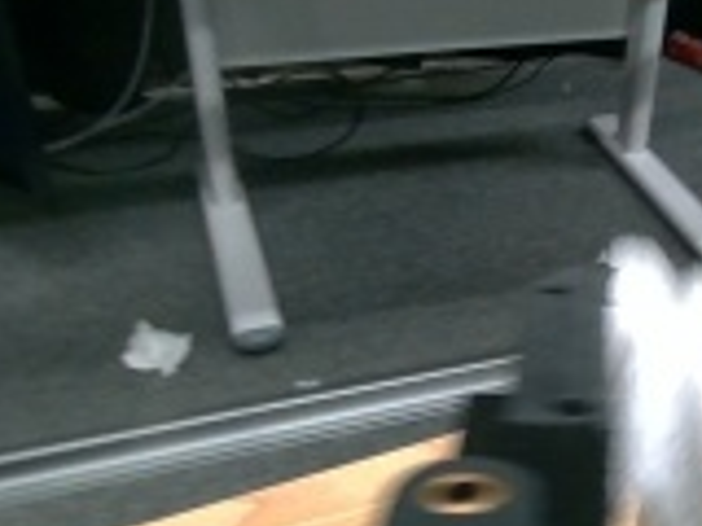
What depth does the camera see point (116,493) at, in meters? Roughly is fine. 1.20 m, roughly.
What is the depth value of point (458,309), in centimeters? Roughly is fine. 144 cm.
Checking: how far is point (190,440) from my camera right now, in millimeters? That's 1263 mm.
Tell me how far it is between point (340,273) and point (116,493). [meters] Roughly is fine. About 0.48 m, straight-line.
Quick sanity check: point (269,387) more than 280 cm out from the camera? no
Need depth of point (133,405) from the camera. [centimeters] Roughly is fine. About 132 cm.
